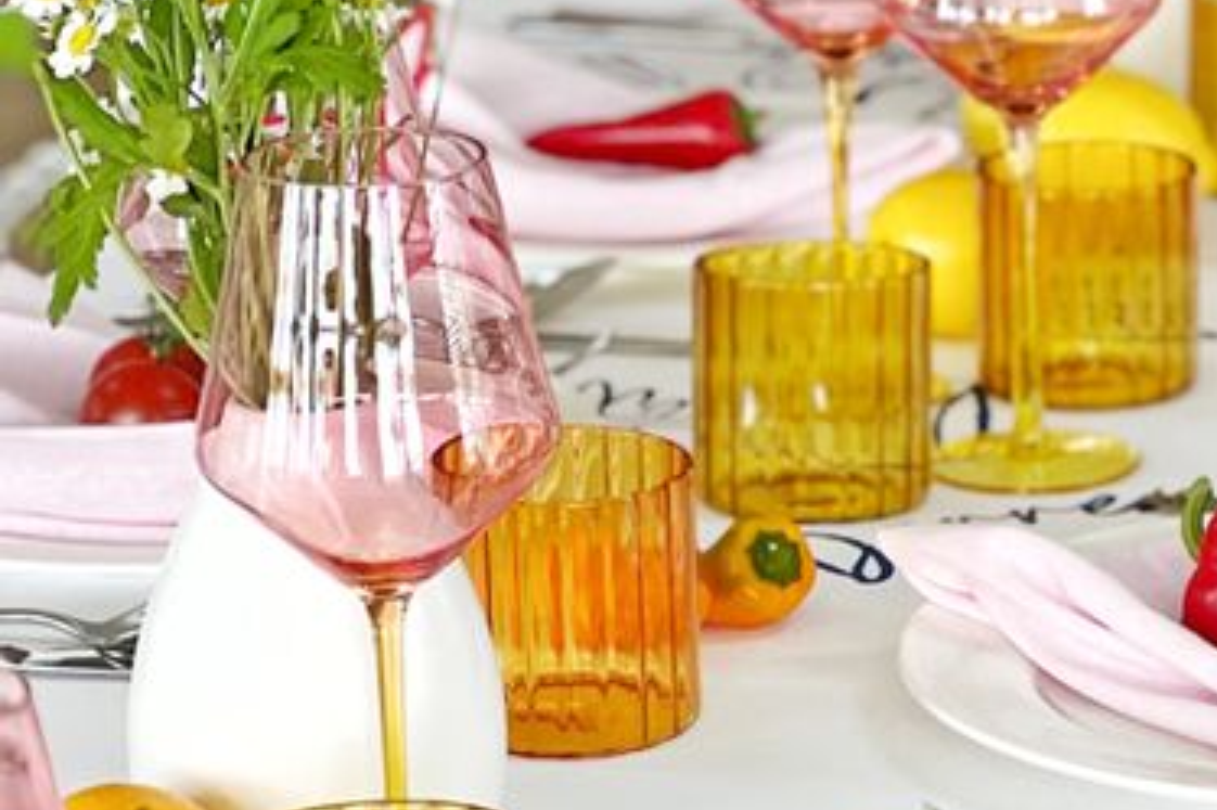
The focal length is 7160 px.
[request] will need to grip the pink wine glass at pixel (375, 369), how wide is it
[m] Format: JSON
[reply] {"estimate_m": 0.08}
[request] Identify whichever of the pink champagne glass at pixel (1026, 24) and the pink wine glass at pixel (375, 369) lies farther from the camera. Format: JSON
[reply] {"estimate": "pink champagne glass"}
